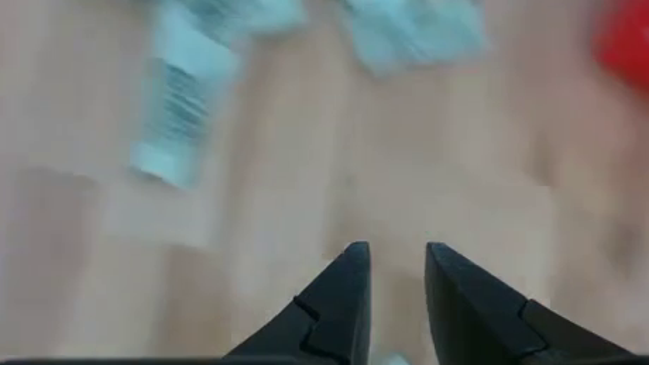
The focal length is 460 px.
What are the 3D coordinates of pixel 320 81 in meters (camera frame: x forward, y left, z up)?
(0.186, 0.001, 0.041)

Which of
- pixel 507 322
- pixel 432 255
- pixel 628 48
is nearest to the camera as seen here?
pixel 507 322

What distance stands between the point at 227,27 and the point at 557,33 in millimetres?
139

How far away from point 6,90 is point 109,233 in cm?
6.8

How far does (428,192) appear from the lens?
178mm

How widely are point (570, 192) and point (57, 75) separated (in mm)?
207

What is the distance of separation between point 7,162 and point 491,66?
0.191m

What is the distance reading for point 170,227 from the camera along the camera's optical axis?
0.174 m

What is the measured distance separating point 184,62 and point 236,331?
3.93 inches

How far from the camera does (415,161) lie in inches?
7.11

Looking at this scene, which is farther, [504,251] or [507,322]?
[504,251]

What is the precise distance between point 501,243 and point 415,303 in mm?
42

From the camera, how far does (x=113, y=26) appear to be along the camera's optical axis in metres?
0.188

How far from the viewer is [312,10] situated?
0.192 metres

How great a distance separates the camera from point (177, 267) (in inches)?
6.76

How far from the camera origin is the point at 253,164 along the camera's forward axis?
0.179 meters

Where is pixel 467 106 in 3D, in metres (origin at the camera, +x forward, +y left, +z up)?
(0.185, -0.059, 0.031)

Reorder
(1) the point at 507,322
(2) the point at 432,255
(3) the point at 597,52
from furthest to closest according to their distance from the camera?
(3) the point at 597,52
(2) the point at 432,255
(1) the point at 507,322

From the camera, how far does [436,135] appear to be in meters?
0.183

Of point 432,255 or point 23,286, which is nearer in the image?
point 432,255

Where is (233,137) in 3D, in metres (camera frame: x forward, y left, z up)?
(0.181, 0.034, 0.017)

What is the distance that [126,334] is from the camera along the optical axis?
16.7cm

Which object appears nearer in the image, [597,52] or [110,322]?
[110,322]
